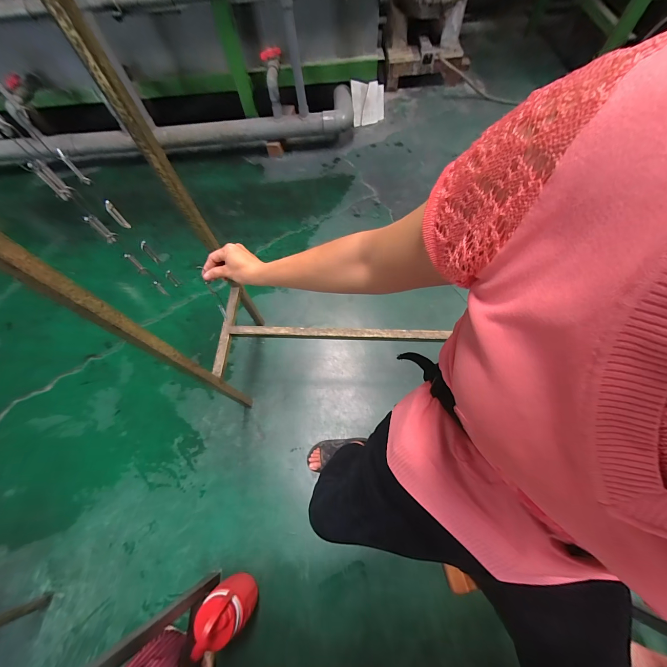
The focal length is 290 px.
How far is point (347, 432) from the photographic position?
1.12 meters

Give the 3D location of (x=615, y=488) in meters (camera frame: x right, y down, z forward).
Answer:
(0.155, 0.086, 0.158)

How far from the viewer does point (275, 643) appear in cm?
85.2

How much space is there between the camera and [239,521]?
100.5 centimetres

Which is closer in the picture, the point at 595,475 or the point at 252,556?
the point at 595,475

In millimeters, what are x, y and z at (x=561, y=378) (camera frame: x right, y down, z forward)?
(127, 25, 160)

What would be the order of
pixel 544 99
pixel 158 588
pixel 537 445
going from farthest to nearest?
pixel 158 588 → pixel 537 445 → pixel 544 99

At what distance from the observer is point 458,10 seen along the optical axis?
5.925ft

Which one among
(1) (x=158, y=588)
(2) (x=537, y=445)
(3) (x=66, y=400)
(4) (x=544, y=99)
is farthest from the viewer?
(3) (x=66, y=400)

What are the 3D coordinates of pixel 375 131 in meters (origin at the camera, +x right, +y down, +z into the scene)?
(0.278, -1.345, 1.911)

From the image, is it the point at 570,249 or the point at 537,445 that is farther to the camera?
the point at 537,445

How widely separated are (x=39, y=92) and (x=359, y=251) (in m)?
2.73

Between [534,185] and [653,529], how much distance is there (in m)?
0.19

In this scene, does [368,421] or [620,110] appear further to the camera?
[368,421]

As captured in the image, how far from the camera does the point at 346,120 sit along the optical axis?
5.798ft

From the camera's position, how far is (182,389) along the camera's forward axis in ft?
4.08

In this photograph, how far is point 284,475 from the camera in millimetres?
1074

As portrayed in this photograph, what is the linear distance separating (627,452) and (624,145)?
0.15 meters

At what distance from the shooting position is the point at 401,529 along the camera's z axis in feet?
1.35

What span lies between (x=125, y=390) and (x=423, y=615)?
4.530ft

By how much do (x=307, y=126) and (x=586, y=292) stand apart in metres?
2.07

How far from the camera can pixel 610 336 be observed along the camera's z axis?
13.8 centimetres

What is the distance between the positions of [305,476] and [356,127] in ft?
7.06
